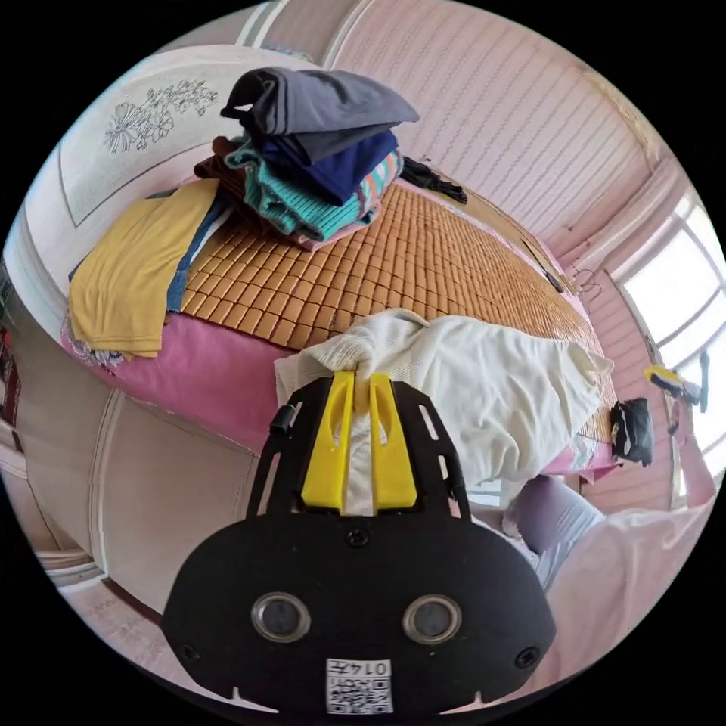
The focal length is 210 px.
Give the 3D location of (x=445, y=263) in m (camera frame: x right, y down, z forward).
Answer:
(0.208, -0.273, 0.479)

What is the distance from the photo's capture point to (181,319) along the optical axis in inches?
9.20

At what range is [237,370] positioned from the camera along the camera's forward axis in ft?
0.786

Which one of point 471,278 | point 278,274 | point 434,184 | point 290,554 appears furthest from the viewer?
point 434,184

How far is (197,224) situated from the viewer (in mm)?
218

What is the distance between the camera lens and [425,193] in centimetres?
74.6

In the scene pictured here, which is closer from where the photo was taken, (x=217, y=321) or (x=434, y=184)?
(x=217, y=321)

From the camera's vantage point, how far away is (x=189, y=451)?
56.7 cm

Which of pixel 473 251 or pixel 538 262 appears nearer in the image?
pixel 473 251

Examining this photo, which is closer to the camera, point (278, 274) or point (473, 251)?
point (278, 274)

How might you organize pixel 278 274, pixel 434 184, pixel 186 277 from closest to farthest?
pixel 186 277 → pixel 278 274 → pixel 434 184

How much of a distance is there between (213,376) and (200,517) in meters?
0.679

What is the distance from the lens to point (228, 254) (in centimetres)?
29.7

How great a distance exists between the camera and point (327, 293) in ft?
1.059

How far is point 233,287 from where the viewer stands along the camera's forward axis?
274mm

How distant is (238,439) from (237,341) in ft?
0.436

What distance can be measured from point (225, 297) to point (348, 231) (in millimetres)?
281

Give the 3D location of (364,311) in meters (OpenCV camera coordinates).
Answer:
(0.000, -0.091, 0.323)

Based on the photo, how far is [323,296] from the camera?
0.315 meters

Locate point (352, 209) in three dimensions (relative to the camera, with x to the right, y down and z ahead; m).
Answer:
(-0.019, -0.256, 0.282)

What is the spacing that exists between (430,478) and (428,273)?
46.1 cm

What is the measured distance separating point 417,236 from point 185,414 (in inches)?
25.07

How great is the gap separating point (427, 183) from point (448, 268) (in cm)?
74.6
